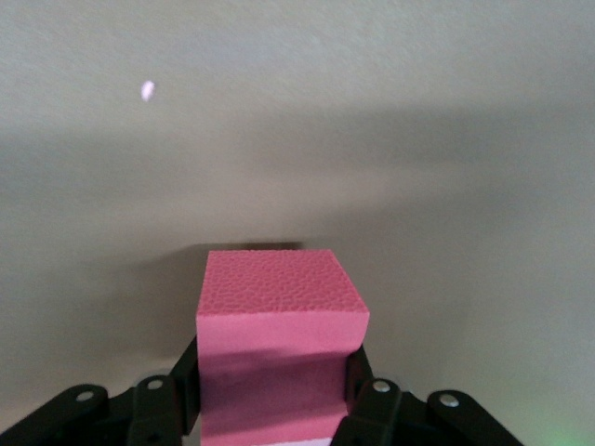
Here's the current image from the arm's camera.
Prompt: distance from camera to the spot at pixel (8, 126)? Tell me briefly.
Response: Measured from the camera, the spot at pixel (8, 126) is 154 millimetres away.

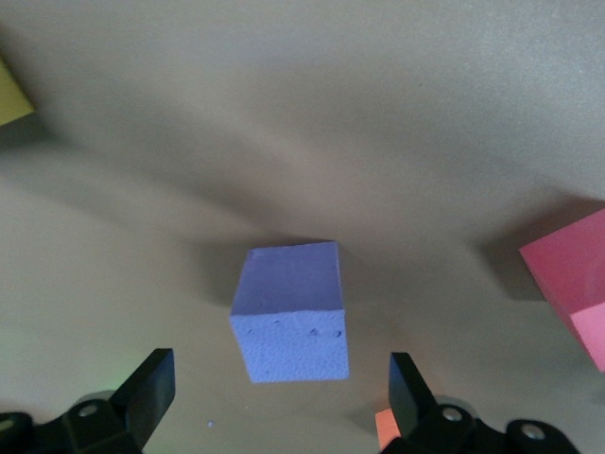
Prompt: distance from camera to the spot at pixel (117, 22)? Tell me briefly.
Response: Measured from the camera, the spot at pixel (117, 22) is 173 millimetres away.

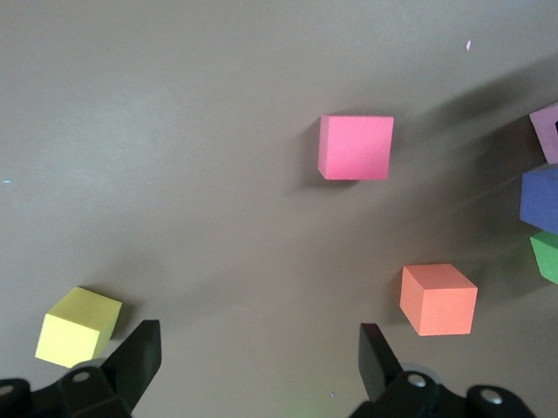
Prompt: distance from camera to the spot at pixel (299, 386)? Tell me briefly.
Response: Measured from the camera, the spot at pixel (299, 386) is 477 millimetres away.

